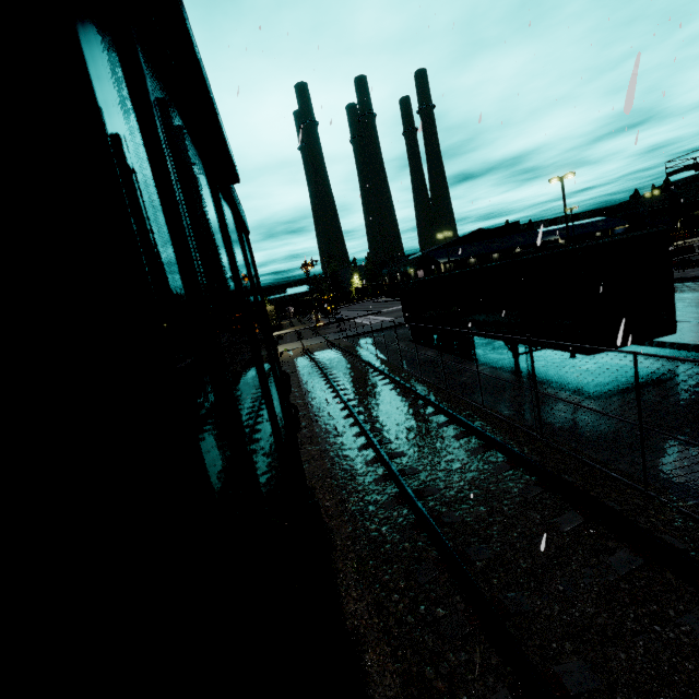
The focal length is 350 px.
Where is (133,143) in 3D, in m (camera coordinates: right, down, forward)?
(-0.57, -0.55, 0.93)

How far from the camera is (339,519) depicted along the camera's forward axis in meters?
5.87

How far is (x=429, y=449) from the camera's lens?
7379mm

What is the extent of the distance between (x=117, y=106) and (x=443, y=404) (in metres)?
9.60

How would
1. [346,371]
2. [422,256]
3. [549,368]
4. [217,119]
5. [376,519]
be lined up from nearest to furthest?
[217,119], [376,519], [549,368], [346,371], [422,256]

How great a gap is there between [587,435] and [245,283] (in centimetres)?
721

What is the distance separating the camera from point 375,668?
135 inches

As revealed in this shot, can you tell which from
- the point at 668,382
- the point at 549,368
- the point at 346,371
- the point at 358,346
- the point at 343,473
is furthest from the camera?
the point at 358,346

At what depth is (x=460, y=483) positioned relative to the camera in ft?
19.6

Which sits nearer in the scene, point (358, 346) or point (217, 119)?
point (217, 119)

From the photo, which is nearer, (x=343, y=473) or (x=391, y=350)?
(x=343, y=473)

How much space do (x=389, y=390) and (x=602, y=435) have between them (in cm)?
628

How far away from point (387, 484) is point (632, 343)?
7.56 metres

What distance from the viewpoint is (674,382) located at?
9.07m

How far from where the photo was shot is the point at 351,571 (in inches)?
185

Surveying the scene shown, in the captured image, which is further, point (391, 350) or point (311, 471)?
point (391, 350)

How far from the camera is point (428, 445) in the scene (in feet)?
24.9

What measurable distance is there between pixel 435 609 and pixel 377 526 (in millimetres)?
1671

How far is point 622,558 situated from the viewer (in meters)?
3.93

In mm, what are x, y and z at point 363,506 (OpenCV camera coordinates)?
(236, 2708, 6039)

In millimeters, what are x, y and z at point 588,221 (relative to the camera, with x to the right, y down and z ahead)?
(54113, -29100, 79250)

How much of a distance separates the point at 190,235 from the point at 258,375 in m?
1.46

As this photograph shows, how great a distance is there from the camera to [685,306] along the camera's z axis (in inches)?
634
